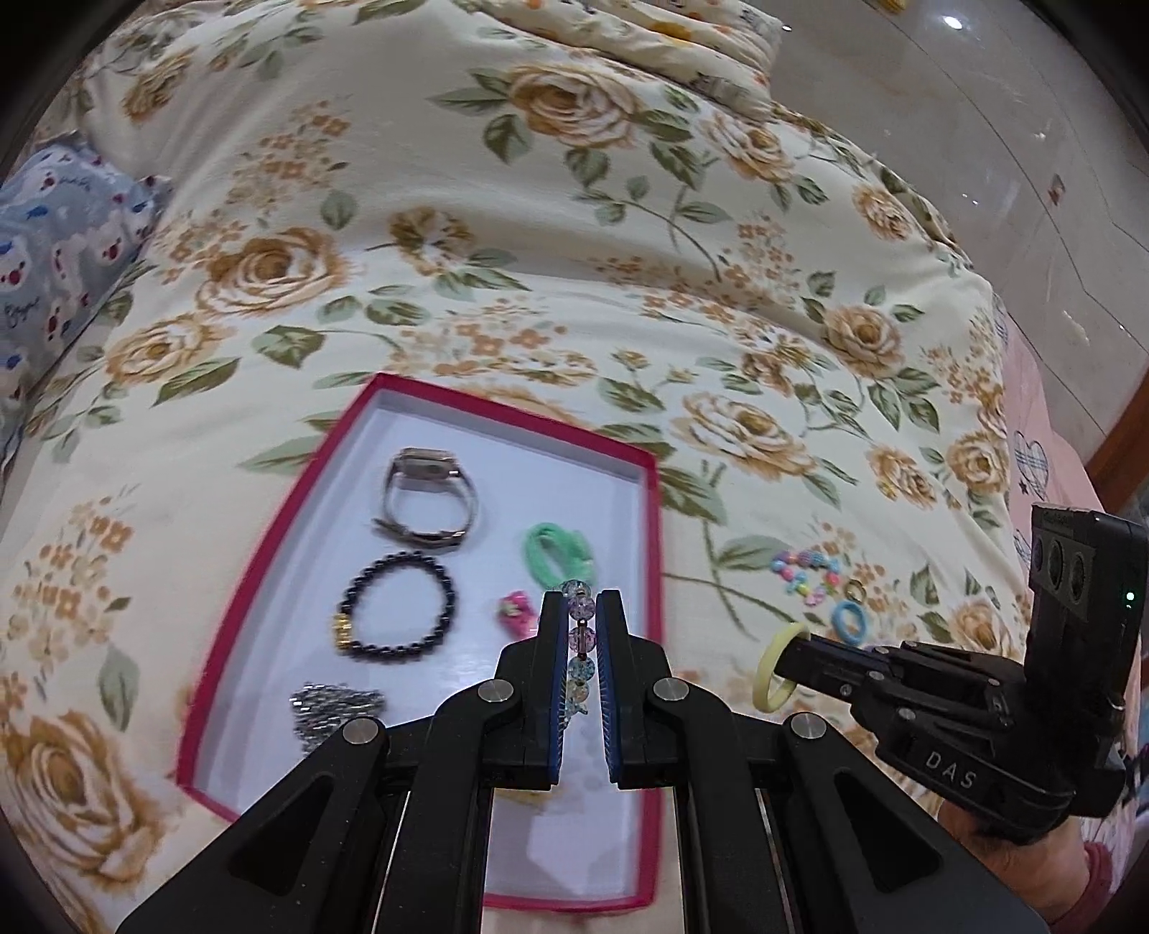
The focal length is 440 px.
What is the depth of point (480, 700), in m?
0.077
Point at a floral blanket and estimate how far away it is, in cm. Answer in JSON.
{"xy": [572, 212], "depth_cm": 45.3}
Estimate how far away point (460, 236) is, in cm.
43.5
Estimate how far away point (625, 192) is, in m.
0.458
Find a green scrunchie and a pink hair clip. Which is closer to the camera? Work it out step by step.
Green scrunchie: at (548, 546), depth ≈ 26.9 cm
Pink hair clip: at (516, 614), depth ≈ 22.4 cm
Compare the depths: 22.4 < 26.9
Closer: pink hair clip
